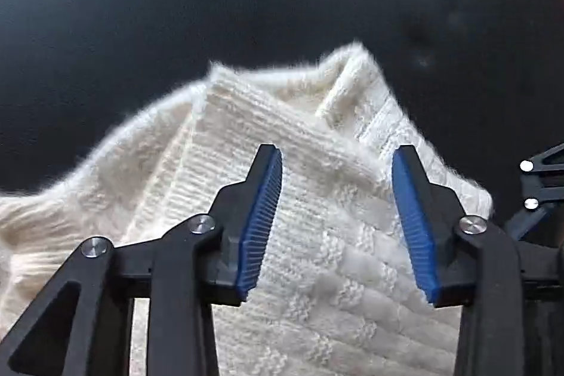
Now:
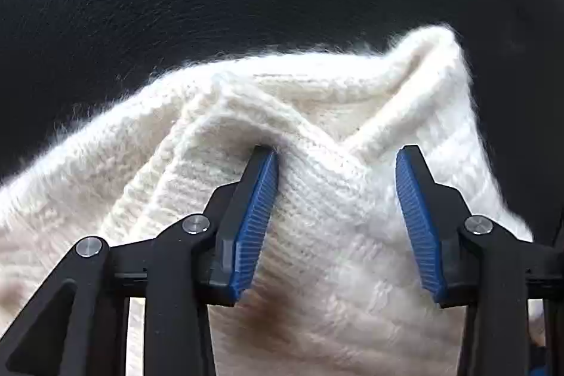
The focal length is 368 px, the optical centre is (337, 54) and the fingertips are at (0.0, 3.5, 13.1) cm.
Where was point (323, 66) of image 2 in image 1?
[280, 73]
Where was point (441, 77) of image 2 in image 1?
[358, 69]
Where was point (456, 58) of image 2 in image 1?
[366, 58]
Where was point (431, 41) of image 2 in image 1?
[348, 51]
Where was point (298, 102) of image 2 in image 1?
[277, 97]
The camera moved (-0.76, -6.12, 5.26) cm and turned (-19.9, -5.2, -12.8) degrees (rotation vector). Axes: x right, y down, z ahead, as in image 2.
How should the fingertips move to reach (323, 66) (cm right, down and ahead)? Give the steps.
In image 1: (280, 73)
Lens distortion: small
With the camera's turn undone = (280, 73) rotated by (19.9, 5.2, 12.8) degrees = (324, -67)
Shift in y = -67 - 66 = -133 px
Pixels from centre = -67 - 54 = -121 px
Depth = (focal length × move down - pixels from centre × move ahead) / shift = (368 × (-6.12) - (-121) × 5.26) / (-133) = (-2252.16 - (-636.46)) / (-133) = -1615.7 / (-133) = 12.1 cm
Right of the camera = (x - centre x) × depth / focal length = (323 - 337) × 12.1 / 368 = -0.5 cm
Down from the camera = (y - centre y) × depth / focal length = (66 - 54) × 12.1 / 368 = 0.4 cm
From the fingertips = (right, down, depth) - fingertips = (-0.5, 0.4, 12.1) - (0.0, 3.5, 13.1) = (-0.5, -3.1, -1.0) cm
Between the fingers? no
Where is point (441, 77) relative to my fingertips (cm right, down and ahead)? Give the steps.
In image 1: (358, 69)
Lens distortion: small
With the camera's turn undone = (358, 69) rotated by (19.9, 5.2, 12.8) degrees = (404, -53)
Shift in y = -53 - 77 = -130 px
Pixels from centre = -53 - 54 = -107 px
Depth = (focal length × move down - pixels from centre × move ahead) / shift = (368 × (-6.12) - (-107) × 5.26) / (-130) = (-2252.16 - (-562.82)) / (-130) = -1689.34 / (-130) = 13.0 cm
Right of the camera ≈ 3.8 cm
Down from the camera ≈ 0.9 cm
From the fingertips = (right, down, depth) - fingertips = (3.8, 0.9, 13.0) - (0.0, 3.5, 13.1) = (3.8, -2.6, -0.1) cm
Between the fingers? no
